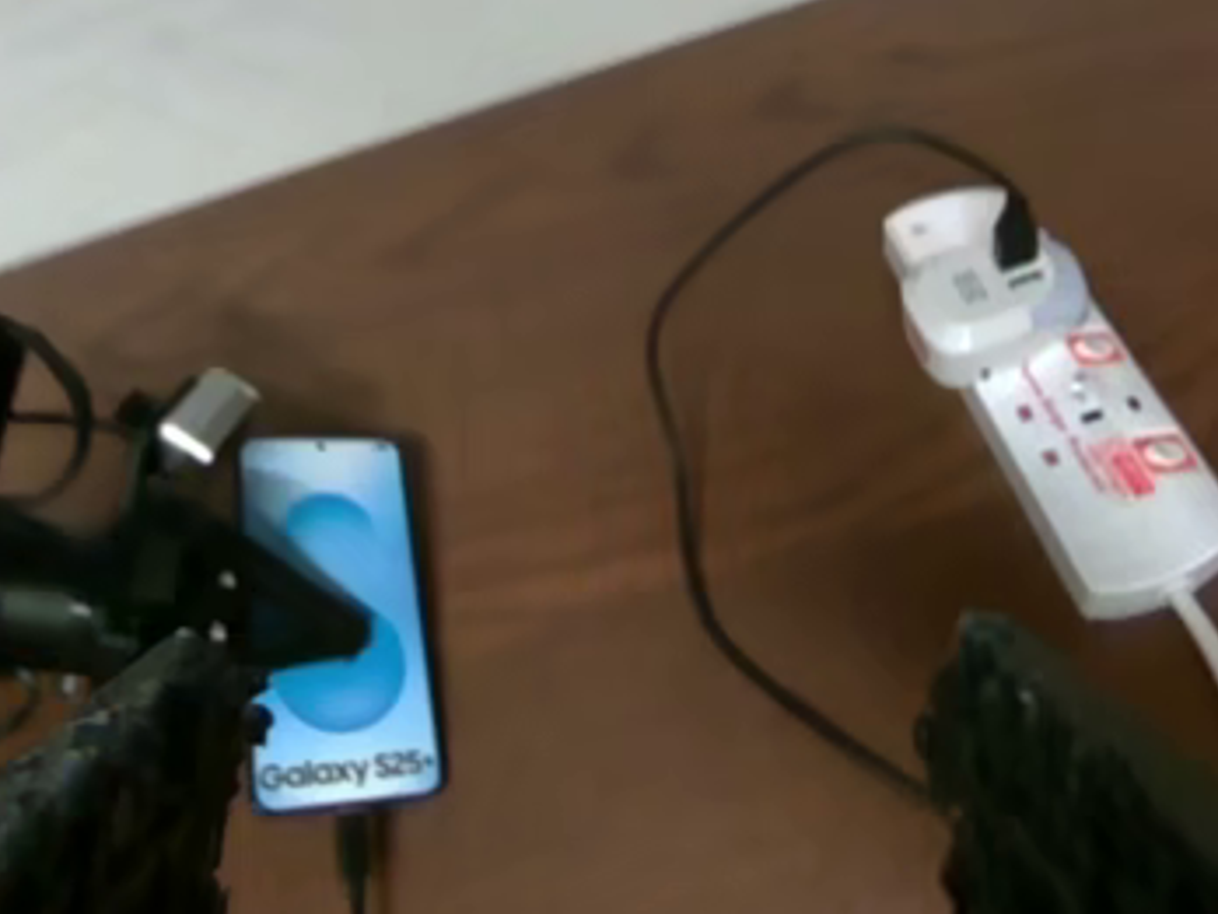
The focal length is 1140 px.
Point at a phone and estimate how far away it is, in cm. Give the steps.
Pixel: (351, 744)
Edges: (335, 439), (349, 807)
Span in pixels = √((349 - 335)² + (807 - 439)²) = 368 px
True span ≈ 15.1 cm
Distance = focal length · true span / span in pixels = 1140 · 15.1 / 368 = 46.8 cm
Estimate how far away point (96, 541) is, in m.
0.417
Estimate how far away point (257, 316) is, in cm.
65.0
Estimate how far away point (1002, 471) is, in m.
0.464
